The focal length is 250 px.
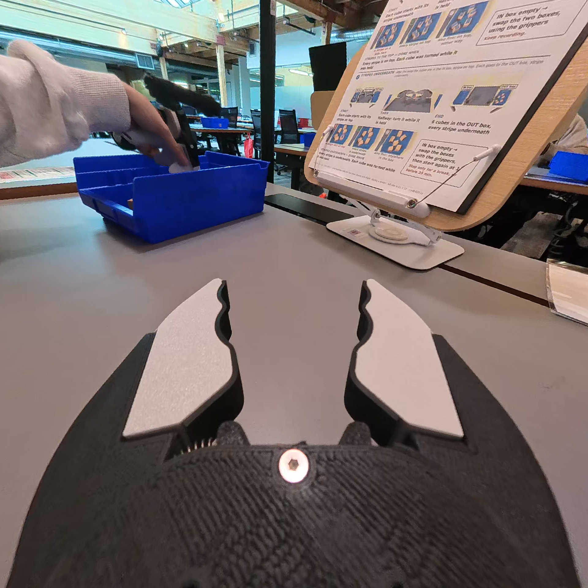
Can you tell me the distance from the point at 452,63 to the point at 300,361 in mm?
403

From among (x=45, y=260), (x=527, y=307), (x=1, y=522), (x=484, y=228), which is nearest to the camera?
(x=1, y=522)

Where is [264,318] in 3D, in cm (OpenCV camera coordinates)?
(-3.2, 2.6, 26.8)

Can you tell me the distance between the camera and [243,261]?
37.0 centimetres

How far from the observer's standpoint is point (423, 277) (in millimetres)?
363

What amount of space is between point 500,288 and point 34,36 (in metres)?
8.406

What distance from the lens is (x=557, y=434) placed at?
0.597 feet

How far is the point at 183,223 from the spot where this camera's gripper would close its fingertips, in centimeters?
35.5

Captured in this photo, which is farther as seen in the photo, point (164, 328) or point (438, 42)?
point (438, 42)

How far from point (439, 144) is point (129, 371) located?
38.4 centimetres

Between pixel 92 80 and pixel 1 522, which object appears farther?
pixel 92 80

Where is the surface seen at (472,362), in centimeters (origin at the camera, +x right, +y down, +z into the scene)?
(17.0, 6.5, 23.4)

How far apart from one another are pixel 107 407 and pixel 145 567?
39 millimetres

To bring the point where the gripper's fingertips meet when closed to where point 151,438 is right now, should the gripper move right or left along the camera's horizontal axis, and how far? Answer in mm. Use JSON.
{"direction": "left", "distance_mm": 34}

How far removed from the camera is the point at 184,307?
0.335ft

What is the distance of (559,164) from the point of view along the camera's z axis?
1265 millimetres

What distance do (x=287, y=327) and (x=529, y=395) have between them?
21.7cm

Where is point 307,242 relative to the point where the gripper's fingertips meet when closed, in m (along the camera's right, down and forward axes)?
(0.024, -0.086, 0.301)

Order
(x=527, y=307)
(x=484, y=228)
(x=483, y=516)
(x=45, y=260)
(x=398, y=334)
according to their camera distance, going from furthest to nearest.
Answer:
1. (x=484, y=228)
2. (x=45, y=260)
3. (x=527, y=307)
4. (x=398, y=334)
5. (x=483, y=516)

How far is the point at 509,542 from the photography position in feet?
0.139

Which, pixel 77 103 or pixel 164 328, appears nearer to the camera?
pixel 164 328

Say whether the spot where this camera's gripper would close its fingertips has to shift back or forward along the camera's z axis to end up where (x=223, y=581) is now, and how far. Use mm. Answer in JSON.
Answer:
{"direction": "back", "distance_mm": 108}

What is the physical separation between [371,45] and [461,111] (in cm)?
22.5

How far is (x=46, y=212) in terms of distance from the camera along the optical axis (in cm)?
48.6

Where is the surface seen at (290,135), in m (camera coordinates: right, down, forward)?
(-0.057, -2.779, 4.335)

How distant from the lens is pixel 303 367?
218 millimetres

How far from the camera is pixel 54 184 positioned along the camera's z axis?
1.919ft
